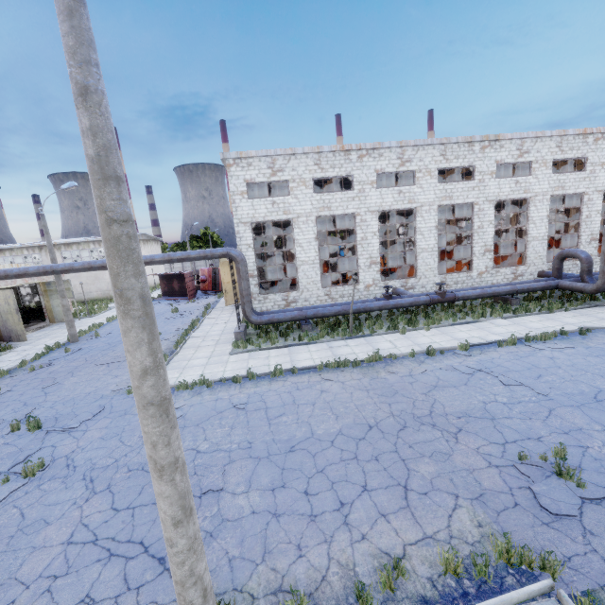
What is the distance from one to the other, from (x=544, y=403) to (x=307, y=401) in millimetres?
7115

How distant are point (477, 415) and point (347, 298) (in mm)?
14411

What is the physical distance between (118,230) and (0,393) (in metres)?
15.9

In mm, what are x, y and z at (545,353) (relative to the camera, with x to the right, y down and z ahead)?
(9813, 2039, 12195)

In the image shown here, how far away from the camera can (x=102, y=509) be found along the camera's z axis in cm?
666

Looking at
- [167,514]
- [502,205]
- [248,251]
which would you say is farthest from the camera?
[502,205]

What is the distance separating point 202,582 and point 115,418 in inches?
316

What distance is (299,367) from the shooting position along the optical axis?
42.0 feet

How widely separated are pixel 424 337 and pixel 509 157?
16.5 m

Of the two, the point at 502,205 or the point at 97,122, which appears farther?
the point at 502,205

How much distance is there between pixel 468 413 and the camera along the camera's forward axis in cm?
877

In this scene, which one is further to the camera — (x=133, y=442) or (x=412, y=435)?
(x=133, y=442)

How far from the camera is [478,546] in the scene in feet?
16.8

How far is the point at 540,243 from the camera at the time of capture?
23.5 meters

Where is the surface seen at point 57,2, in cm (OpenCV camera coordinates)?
(-228, -279, 281)

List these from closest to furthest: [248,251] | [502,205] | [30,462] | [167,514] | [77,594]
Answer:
[167,514] → [77,594] → [30,462] → [248,251] → [502,205]

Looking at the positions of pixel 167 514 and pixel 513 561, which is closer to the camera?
pixel 167 514

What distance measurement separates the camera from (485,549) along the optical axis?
507cm

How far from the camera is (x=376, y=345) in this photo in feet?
48.6

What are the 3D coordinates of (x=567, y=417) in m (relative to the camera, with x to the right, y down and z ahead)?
(7.18, 3.11, 8.20)

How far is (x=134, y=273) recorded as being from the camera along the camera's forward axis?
3.32 meters

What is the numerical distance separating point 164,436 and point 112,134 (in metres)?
3.40

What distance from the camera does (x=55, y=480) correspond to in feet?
25.2
